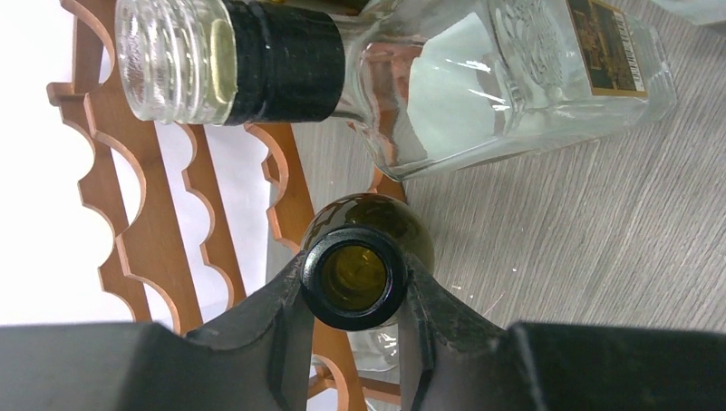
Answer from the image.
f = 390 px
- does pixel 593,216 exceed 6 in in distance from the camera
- yes
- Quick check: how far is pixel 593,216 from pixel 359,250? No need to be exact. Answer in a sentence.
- In the real scene, pixel 593,216 and pixel 359,250 are separated by 9 in, point to point.
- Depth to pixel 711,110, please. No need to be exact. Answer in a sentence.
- Looking through the camera, pixel 711,110 is about 9 in away.
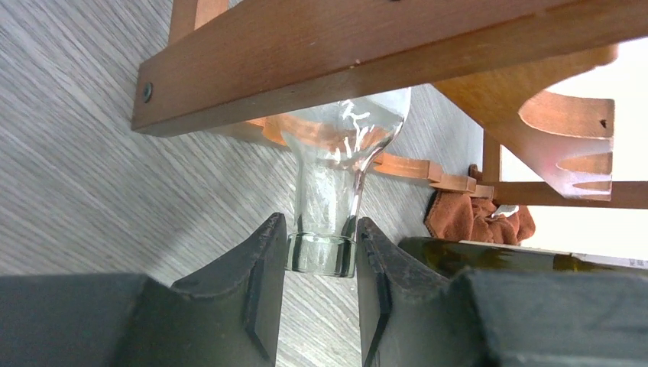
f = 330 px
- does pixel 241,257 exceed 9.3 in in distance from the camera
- no
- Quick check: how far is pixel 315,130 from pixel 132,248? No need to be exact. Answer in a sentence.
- In the real scene, pixel 315,130 and pixel 132,248 are separated by 4 in, point to point.
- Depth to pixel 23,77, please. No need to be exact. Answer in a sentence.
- Looking through the camera, pixel 23,77 is about 4 in away.
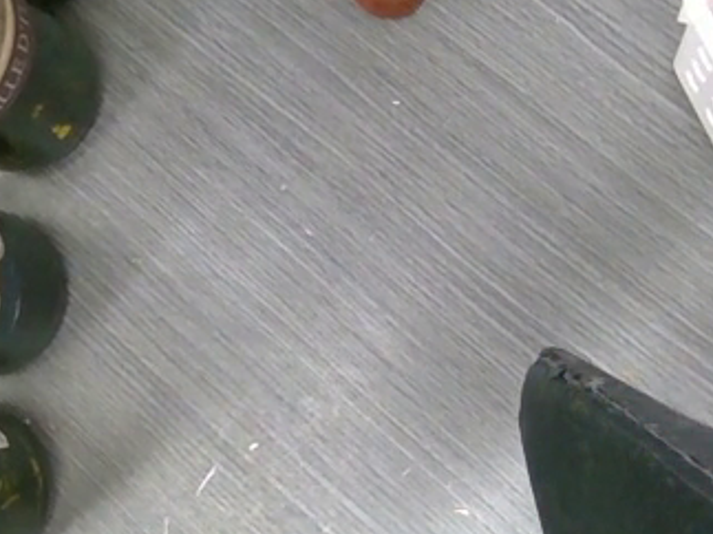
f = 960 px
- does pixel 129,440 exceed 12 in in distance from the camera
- yes
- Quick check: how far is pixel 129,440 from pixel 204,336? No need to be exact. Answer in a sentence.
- In the real scene, pixel 129,440 and pixel 204,336 are separated by 2 in, point to point.
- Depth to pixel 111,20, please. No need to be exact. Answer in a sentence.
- Looking through the camera, pixel 111,20 is about 17 in away.
